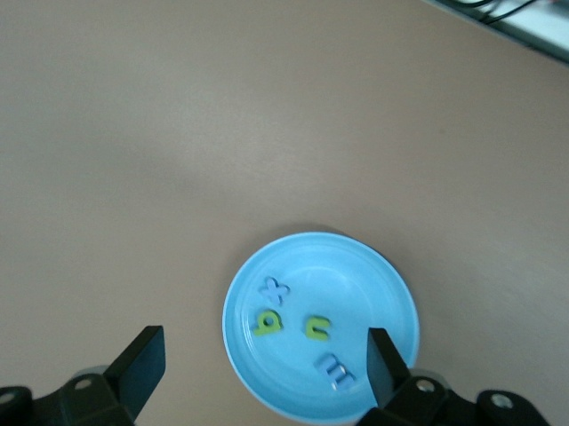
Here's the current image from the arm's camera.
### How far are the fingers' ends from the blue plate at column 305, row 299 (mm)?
About 214 mm

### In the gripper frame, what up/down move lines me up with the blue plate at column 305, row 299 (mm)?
Down by 46 mm

